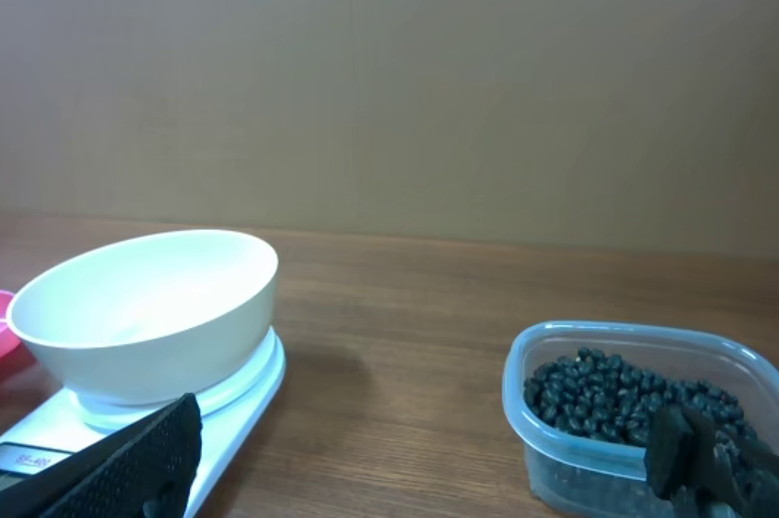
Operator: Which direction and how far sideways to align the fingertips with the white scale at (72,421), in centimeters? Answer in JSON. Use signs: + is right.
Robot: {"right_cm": -24.2}
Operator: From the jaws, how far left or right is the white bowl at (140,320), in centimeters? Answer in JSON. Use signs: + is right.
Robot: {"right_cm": -24.0}
